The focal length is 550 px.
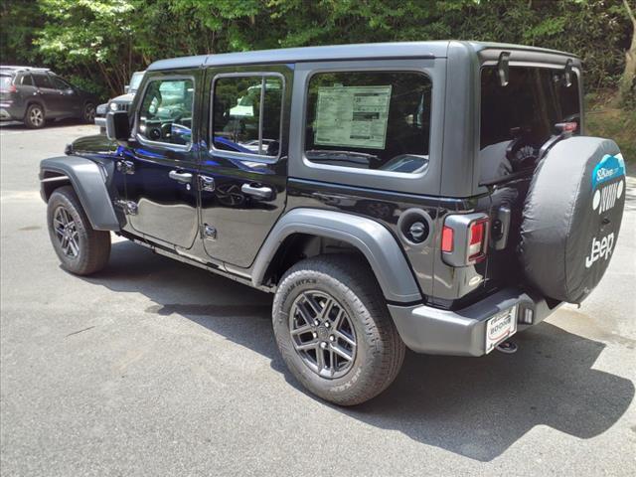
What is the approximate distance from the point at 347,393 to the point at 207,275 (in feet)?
8.42

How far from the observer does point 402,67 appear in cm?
259

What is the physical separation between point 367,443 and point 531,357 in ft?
4.62

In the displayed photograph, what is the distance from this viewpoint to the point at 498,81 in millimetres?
2639

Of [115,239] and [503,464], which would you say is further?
[115,239]

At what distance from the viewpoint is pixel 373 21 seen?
11266mm

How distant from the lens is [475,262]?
254 cm

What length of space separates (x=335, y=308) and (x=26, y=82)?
16.7 metres

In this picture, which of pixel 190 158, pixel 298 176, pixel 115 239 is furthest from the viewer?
pixel 115 239

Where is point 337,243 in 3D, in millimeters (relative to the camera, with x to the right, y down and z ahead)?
(106, 30, 3016)

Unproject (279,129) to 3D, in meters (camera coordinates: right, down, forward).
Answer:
(-0.22, -0.62, 3.15)

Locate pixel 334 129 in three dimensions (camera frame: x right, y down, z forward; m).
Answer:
(0.09, -0.57, 2.91)

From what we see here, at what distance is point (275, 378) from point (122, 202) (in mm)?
2066

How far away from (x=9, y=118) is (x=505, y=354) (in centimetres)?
1690

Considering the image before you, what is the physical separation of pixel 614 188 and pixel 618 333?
1423 mm

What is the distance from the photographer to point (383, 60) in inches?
104

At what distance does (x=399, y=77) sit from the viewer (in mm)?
2629

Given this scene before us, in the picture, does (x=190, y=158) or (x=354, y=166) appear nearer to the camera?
(x=354, y=166)

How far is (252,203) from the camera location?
3.32 meters

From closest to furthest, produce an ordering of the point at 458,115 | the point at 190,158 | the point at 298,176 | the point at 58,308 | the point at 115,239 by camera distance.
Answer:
the point at 458,115, the point at 298,176, the point at 190,158, the point at 58,308, the point at 115,239

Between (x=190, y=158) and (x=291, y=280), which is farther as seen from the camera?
(x=190, y=158)

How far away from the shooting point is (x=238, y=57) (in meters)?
3.43

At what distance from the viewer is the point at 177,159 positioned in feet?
12.6
